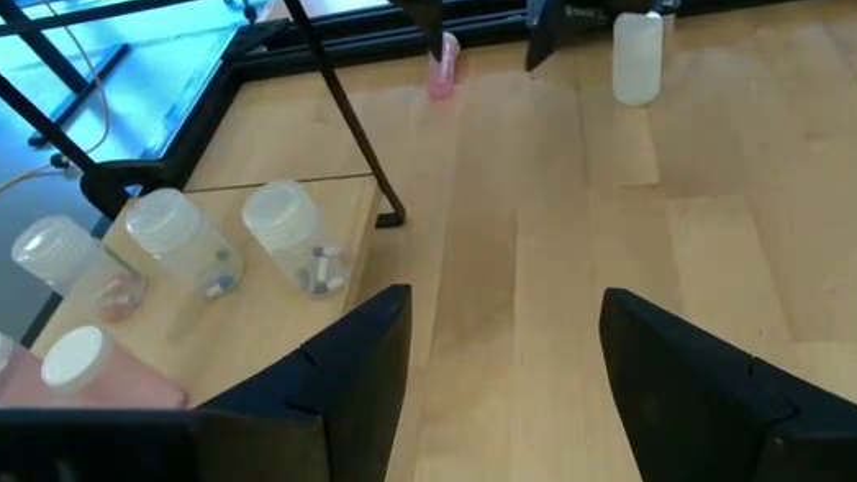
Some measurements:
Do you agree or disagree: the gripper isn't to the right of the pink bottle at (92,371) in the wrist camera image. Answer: disagree
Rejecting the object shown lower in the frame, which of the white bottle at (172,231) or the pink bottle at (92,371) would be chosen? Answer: the white bottle
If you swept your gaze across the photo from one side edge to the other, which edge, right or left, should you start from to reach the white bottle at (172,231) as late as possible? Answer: right
